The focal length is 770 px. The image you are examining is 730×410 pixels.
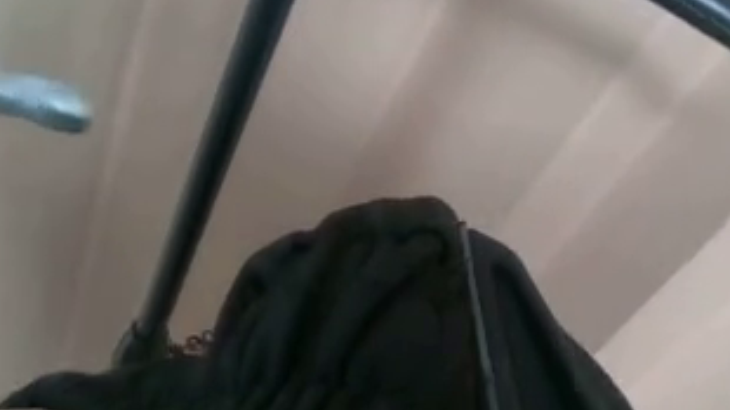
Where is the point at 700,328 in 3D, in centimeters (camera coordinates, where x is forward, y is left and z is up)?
(67.6, -30.2, -11.1)

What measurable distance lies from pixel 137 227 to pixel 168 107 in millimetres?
154

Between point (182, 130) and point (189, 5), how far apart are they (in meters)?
0.12

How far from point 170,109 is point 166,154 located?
4.8 cm

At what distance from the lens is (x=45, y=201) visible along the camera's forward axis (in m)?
0.75

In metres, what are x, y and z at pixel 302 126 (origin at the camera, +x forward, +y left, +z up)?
(0.649, 0.052, 0.064)

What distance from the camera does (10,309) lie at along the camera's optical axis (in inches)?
33.11

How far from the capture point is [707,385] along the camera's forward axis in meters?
0.72

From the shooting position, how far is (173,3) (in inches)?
23.54

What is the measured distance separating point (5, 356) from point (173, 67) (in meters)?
0.48

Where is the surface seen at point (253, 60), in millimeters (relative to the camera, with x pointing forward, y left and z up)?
(353, 50, 64)

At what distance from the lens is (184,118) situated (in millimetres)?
661

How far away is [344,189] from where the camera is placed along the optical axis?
680mm

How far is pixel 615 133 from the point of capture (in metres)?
0.59

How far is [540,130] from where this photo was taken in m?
0.60

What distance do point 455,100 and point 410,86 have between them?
37 mm

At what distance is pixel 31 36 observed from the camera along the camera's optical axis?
623mm
